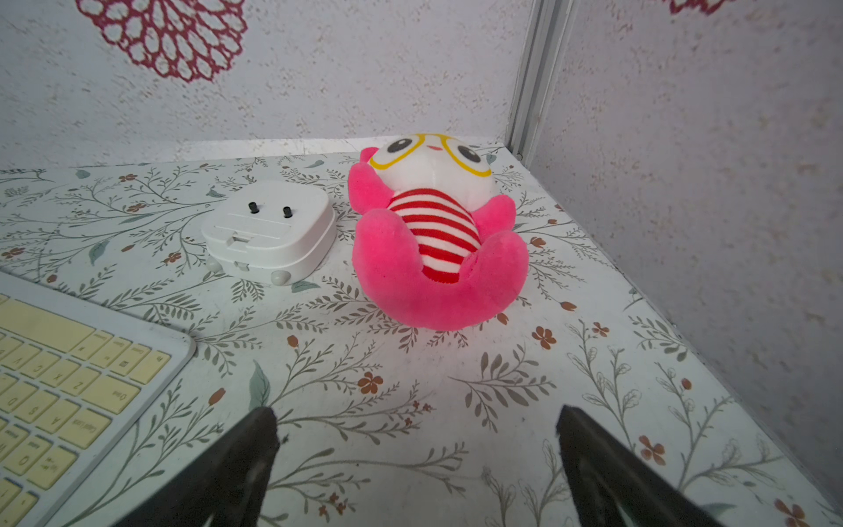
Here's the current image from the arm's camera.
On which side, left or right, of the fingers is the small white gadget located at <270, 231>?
Left

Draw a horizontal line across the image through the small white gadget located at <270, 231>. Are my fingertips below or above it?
Below

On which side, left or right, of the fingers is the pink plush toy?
Right

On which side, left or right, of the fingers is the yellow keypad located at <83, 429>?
Left

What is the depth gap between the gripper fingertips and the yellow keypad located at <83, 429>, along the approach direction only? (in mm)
43 millimetres

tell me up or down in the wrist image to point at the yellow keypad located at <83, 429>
Down

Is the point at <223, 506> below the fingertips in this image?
Yes

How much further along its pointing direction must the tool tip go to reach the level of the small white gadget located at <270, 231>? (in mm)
153 millimetres

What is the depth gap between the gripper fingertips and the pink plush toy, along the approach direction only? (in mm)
105 millimetres

